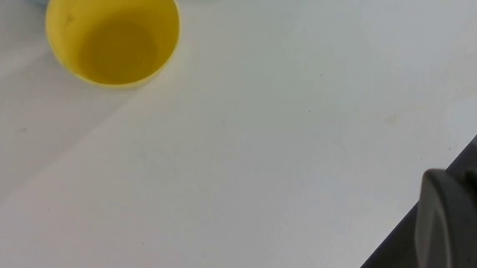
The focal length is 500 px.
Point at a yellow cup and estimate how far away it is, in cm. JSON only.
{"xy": [113, 16], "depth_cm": 37.6}
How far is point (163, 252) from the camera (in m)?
0.366
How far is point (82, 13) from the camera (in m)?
0.340
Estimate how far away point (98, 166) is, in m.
0.368
